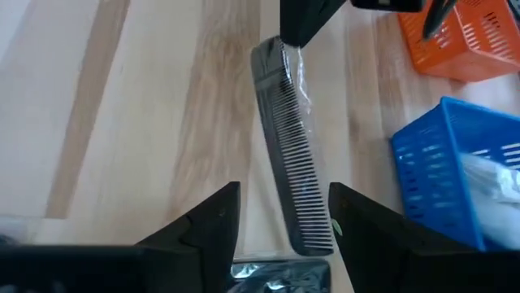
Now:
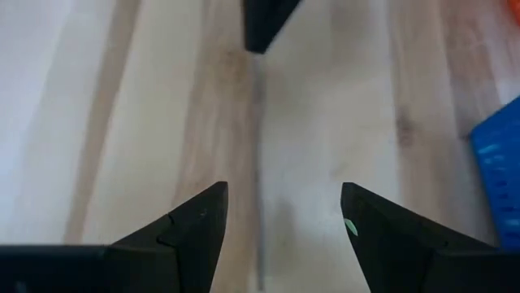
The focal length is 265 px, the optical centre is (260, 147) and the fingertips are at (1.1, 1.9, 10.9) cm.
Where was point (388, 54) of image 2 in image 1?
[345, 72]
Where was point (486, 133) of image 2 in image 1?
[402, 138]
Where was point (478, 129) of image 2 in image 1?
[397, 135]
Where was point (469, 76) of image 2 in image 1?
[389, 97]
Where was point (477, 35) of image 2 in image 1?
[393, 69]
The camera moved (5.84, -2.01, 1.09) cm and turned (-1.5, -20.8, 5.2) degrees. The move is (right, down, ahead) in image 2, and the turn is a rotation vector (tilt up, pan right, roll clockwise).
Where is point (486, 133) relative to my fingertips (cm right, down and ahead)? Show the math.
Same point in image 1: (402, 138)
Lens distortion: small
Without the rotation = (402, 138) rotated by (1.5, 20.8, -5.2) degrees = (563, 104)
Parallax in x = 563 - 486 = 77 px
Pixels from centre = 563 - 260 = 303 px
Depth = (focal length * move right - pixels from centre * move ahead) / parallax = (265 * 5.84 - 303 * 1.09) / 77 = (1547.6 - 330.27) / 77 = 1217.33 / 77 = 15.8 cm
Right of the camera = (x - centre x) * depth / focal length = (486 - 260) * 15.8 / 265 = 13.5 cm
Down from the camera = (y - centre y) * depth / focal length = (133 - 147) * 15.8 / 265 = -0.8 cm
From the fingertips = (right, down, depth) - fingertips = (13.5, -0.8, 15.8) - (1.1, 1.9, 10.9) = (12.4, -2.7, 4.9) cm
Between the fingers? no
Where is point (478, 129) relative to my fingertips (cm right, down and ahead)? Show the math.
Same point in image 1: (397, 135)
Lens distortion: small
Without the rotation = (397, 135) rotated by (1.5, 20.8, -5.2) degrees = (553, 101)
Parallax in x = 553 - 478 = 75 px
Pixels from centre = 553 - 260 = 293 px
Depth = (focal length * move right - pixels from centre * move ahead) / parallax = (265 * 5.84 - 293 * 1.09) / 75 = (1547.6 - 319.37) / 75 = 1228.23 / 75 = 16.4 cm
Right of the camera ≈ 13.7 cm
Down from the camera ≈ -1.1 cm
From the fingertips = (right, down, depth) - fingertips = (13.7, -1.1, 16.4) - (1.1, 1.9, 10.9) = (12.6, -3.0, 5.5) cm
Between the fingers? no
